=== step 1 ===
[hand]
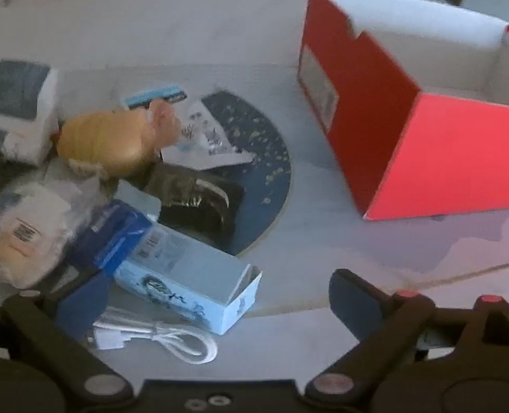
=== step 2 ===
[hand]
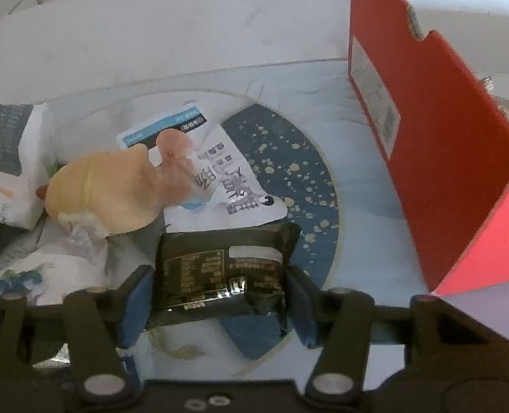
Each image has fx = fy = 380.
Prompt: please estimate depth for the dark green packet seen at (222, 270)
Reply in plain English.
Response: The dark green packet seen at (222, 270) sits about 13.7 centimeters away.

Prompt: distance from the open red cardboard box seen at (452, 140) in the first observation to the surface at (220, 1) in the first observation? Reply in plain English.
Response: Looks like 49.3 centimeters.

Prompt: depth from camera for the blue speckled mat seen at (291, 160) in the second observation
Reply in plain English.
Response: Depth: 26.3 centimeters.

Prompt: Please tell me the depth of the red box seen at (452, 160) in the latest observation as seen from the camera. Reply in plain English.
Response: I'd say 16.1 centimeters.

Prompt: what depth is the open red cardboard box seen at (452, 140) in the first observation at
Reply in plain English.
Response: The camera is 22.6 centimeters from the open red cardboard box seen at (452, 140) in the first observation.

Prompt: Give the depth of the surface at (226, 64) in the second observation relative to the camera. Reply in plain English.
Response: 34.1 centimeters, roughly.

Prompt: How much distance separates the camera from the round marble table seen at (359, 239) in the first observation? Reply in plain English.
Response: It's 26.8 centimeters away.

